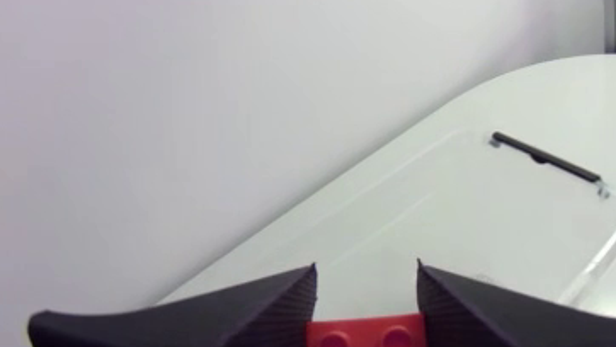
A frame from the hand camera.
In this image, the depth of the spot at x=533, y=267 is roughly 37.0 centimetres.
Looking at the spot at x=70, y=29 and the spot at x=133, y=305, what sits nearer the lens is the spot at x=70, y=29.
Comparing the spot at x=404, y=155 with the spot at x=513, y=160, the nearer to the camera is the spot at x=513, y=160.
